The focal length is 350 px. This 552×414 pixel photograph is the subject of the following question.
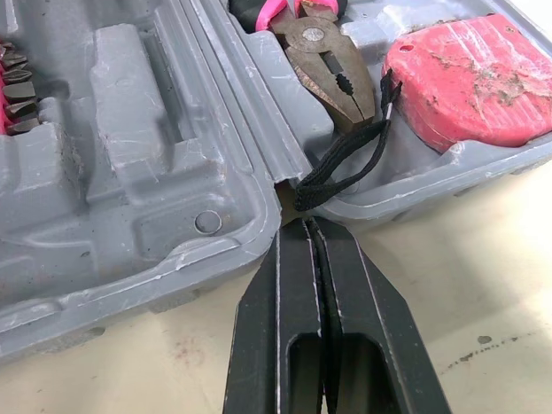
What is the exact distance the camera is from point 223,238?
88 millimetres

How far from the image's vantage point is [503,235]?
4.85 inches

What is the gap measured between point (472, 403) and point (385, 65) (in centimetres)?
11.7

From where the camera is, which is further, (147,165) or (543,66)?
(543,66)

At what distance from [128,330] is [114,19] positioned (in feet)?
0.407

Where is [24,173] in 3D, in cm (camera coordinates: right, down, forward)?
(-7.0, -0.9, 9.6)

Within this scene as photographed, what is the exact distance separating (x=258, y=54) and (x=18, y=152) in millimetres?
82

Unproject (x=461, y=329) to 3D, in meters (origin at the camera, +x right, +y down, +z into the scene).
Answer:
(0.057, 0.038, 0.108)

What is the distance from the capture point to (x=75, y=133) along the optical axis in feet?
0.372

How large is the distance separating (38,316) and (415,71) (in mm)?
134

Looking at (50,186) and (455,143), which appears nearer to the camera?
(50,186)

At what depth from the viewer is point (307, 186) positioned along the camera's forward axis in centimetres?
9.1

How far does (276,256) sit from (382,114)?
0.076 meters

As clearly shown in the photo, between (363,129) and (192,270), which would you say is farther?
(363,129)

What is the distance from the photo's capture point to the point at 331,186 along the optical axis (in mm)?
93

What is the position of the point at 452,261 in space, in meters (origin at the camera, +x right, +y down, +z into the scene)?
(0.059, 0.018, 0.117)

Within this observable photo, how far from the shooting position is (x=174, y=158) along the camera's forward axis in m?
0.110

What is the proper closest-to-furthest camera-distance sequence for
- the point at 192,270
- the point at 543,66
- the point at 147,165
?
the point at 192,270 < the point at 147,165 < the point at 543,66

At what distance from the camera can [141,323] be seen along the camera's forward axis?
0.098 m

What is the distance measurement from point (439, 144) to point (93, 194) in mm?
114

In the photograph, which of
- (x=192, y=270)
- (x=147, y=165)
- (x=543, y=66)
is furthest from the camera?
(x=543, y=66)

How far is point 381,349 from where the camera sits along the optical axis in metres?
0.056

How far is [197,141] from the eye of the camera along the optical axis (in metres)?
0.115
